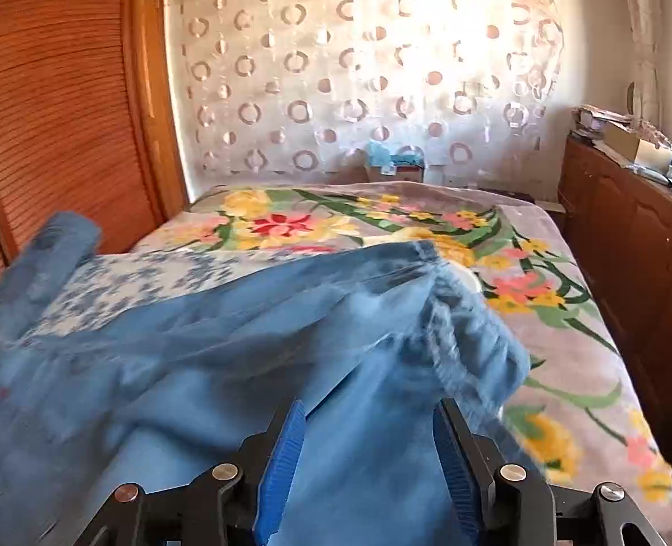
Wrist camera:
range offset the surface at (x=157, y=94) behind the surface at (x=291, y=544)	1.64m.
range offset the surface at (x=383, y=75) behind the surface at (x=492, y=284)	0.96m.
est. distance the surface at (x=560, y=219) to the surface at (x=428, y=88)	0.98m.
lens-to-surface at (x=428, y=88) distance	1.64m.
the surface at (x=560, y=219) camera distance	1.57m.
